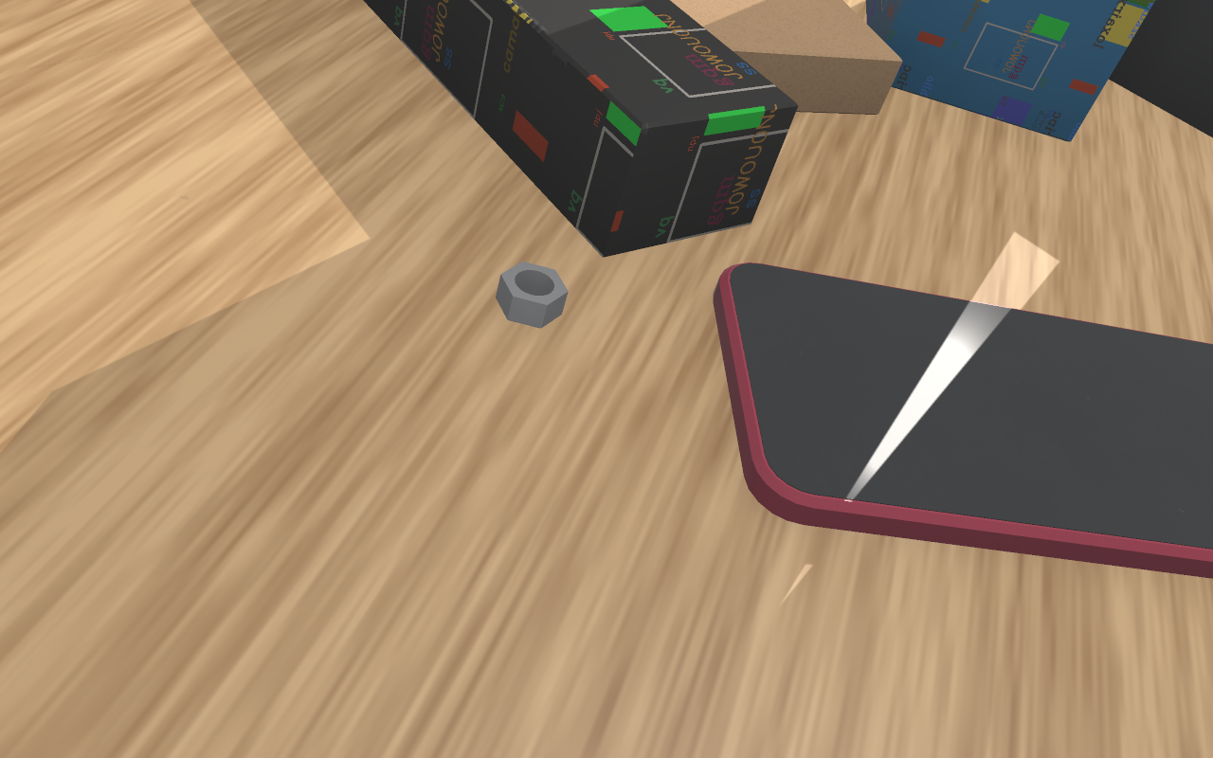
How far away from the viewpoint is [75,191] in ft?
0.757

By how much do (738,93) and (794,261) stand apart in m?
0.046

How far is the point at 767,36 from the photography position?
1.070ft

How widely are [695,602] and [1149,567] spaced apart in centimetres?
9.9

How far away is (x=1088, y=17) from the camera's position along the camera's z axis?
1.135ft

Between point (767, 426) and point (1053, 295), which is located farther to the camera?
point (1053, 295)

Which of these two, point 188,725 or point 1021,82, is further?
point 1021,82

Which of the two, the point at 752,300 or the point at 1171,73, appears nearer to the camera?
the point at 752,300

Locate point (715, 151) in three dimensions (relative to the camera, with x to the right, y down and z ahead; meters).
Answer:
(0.025, -0.053, 0.255)

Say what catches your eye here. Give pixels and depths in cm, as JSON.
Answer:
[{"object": "nut", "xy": [531, 295], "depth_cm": 23.1}]

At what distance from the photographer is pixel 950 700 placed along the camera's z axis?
0.620ft

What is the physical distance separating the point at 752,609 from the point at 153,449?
0.106 metres

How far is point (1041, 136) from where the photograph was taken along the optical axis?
37.1 cm

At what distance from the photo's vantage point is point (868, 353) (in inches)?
9.55

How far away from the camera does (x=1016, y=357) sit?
0.839 feet

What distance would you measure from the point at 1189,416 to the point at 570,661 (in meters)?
0.166

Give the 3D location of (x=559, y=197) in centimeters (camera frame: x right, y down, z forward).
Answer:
(-1.1, -4.4, 26.6)

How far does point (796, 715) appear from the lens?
17.9cm
